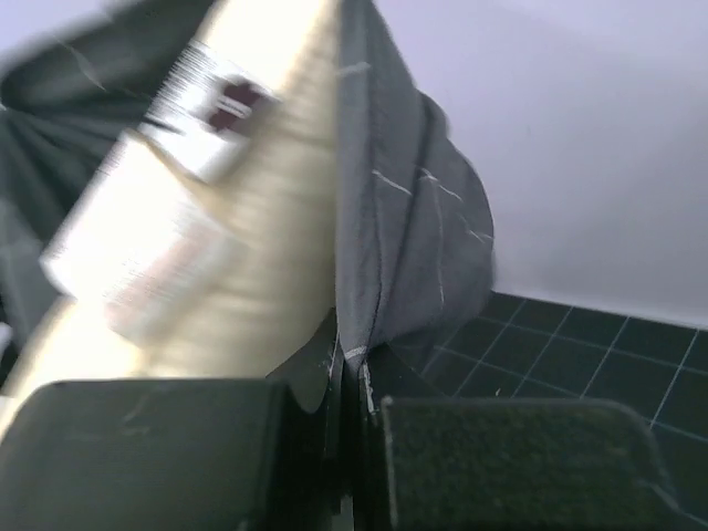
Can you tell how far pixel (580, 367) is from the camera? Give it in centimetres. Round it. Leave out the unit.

75

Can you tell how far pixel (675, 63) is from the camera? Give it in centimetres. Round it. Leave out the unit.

50

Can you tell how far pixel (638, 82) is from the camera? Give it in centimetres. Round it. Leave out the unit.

54

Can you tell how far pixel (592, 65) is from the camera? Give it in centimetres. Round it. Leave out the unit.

56

